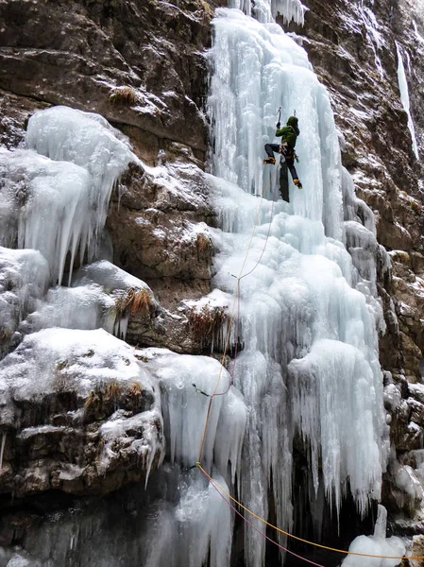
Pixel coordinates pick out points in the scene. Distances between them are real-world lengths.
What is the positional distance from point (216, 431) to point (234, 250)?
96.3 inches

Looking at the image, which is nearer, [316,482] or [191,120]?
[316,482]

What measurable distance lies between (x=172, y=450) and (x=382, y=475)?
382 centimetres

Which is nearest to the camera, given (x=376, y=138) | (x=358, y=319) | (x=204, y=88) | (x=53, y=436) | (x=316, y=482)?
(x=53, y=436)

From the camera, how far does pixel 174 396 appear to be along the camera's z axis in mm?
4137

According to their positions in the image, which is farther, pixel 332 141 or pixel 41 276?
pixel 332 141

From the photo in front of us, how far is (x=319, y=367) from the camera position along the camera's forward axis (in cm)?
517

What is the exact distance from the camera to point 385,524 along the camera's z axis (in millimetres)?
6047

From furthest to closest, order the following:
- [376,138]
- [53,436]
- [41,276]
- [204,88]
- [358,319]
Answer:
[376,138]
[204,88]
[358,319]
[41,276]
[53,436]

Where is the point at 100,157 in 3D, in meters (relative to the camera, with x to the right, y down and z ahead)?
(-1.18, -1.33, 4.92)

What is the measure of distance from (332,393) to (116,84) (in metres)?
4.56

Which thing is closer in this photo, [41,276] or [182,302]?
[41,276]

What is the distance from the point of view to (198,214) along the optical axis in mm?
5918

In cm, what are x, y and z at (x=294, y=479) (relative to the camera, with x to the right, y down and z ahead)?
(93, 222, 527)

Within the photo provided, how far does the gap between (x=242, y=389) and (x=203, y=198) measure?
102 inches

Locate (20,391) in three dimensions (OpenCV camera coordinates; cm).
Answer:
(-141, 79, 342)

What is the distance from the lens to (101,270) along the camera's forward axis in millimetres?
4582

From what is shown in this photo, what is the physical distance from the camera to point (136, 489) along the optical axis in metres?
3.91

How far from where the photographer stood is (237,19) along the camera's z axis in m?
8.41

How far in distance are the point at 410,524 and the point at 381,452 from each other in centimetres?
128

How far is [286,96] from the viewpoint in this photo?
7.64 metres

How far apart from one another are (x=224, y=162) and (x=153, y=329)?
3076 mm

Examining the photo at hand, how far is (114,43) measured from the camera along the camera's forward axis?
20.3 feet
